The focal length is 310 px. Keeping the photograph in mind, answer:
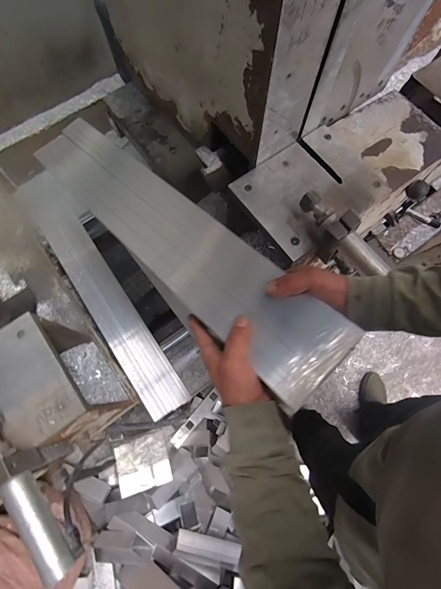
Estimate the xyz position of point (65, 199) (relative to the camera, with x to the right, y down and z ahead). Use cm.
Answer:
(-44.6, -27.4, 89.9)

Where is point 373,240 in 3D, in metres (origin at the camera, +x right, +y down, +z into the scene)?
(0.502, -0.179, 1.025)

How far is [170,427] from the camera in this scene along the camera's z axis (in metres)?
1.072

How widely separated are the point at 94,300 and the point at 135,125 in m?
0.518

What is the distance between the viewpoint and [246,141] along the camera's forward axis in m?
0.534

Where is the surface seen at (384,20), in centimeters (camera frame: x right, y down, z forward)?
(23.8, -39.8, 45.3)

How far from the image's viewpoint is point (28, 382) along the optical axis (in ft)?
1.502

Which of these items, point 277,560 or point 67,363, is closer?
point 277,560

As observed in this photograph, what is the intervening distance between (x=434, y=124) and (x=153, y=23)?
1.877 feet

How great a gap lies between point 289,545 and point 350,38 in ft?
2.061

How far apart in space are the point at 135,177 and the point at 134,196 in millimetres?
44

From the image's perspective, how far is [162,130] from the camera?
90.0 cm

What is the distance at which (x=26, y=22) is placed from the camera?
1153 mm

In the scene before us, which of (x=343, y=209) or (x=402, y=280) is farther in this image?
(x=343, y=209)

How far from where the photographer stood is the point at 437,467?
0.978 ft

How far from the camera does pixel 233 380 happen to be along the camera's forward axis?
1.213ft

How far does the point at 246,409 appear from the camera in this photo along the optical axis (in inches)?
14.32

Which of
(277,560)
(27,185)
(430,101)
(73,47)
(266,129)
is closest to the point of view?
(277,560)

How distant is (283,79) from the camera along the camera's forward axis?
0.421 meters

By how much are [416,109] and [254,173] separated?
15.23 inches

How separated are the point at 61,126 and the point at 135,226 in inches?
48.70

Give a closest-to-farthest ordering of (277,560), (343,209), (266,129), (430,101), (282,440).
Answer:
(277,560)
(282,440)
(266,129)
(343,209)
(430,101)

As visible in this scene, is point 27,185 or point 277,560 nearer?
point 277,560
